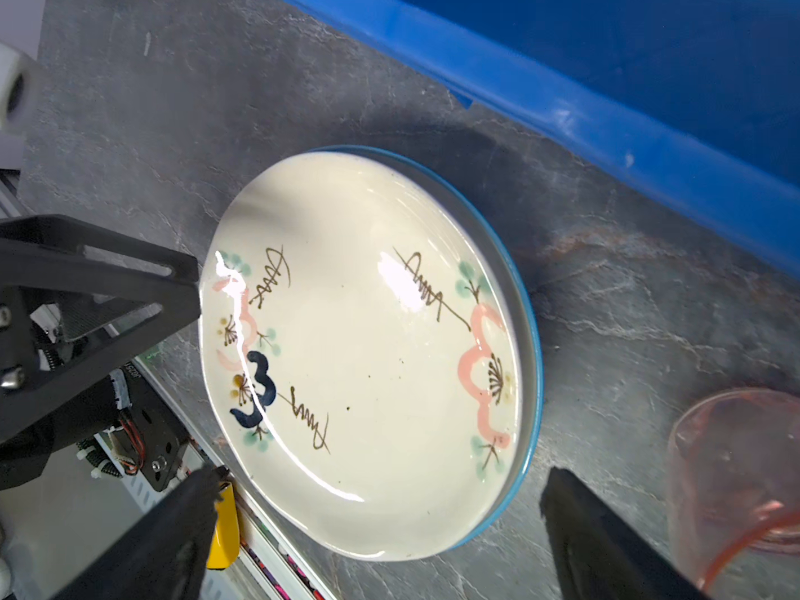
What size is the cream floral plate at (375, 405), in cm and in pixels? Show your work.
Physical size ≈ 19.2 cm
Edge pixels: (346, 153), (394, 559)
Apparent size = √((394 - 346)² + (559 - 153)²) = 409 px
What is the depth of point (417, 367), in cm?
19.3
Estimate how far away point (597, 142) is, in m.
0.088
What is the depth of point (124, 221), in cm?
34.3
